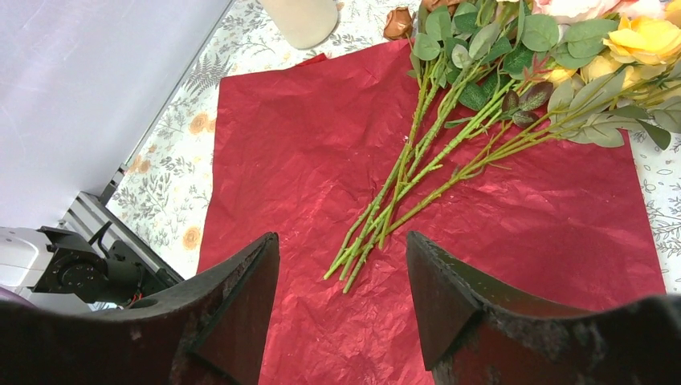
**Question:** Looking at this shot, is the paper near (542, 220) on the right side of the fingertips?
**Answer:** yes

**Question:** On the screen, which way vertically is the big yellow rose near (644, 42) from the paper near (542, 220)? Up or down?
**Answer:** up

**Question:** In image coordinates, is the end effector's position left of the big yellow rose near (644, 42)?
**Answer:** yes

